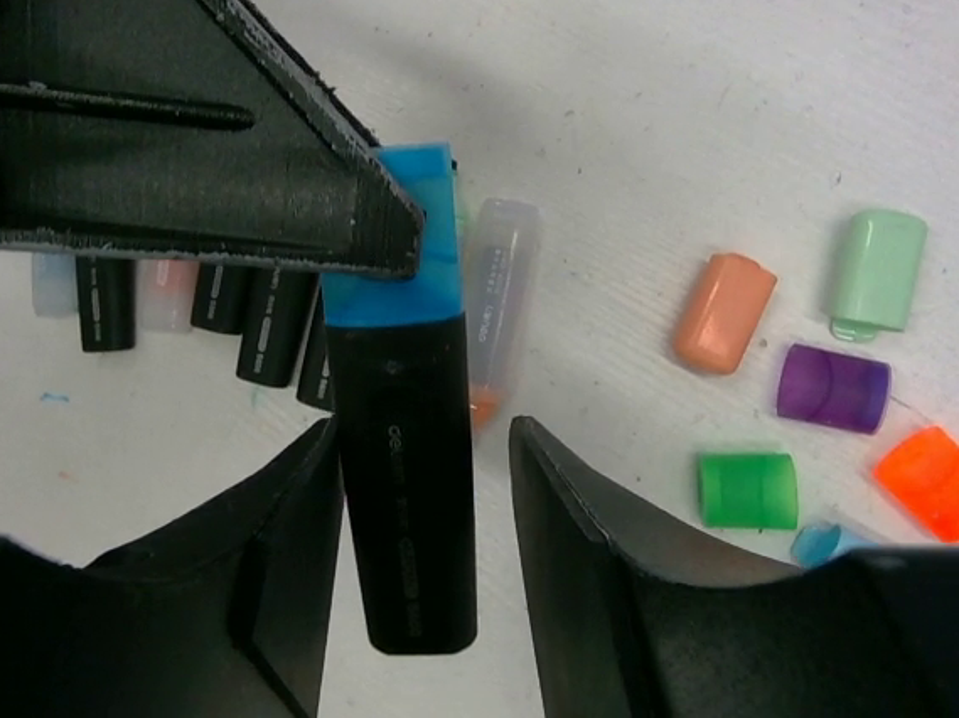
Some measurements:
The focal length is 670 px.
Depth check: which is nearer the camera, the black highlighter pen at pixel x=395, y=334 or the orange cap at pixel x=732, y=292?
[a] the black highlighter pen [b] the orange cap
a
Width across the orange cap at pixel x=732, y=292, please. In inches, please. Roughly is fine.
1 in
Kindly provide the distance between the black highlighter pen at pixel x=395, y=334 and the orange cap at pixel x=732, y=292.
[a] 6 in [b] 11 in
a
